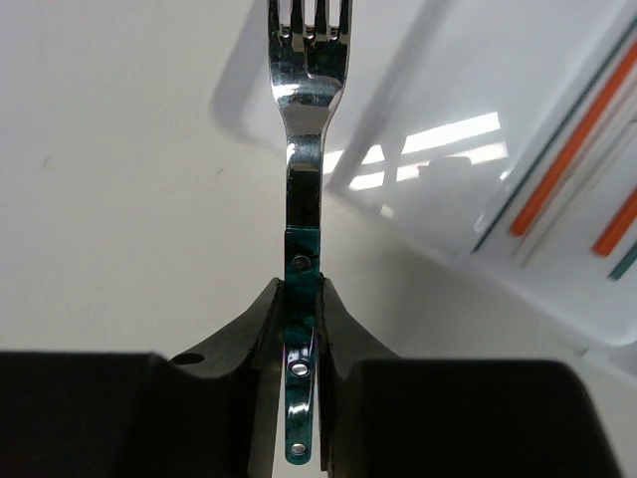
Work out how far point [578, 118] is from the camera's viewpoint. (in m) Approx. 0.190 metres.
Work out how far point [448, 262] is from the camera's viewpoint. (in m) Approx. 0.222 metres.
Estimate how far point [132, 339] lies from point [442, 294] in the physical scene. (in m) Approx. 0.233 metres.
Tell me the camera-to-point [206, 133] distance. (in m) Approx. 0.252 metres.
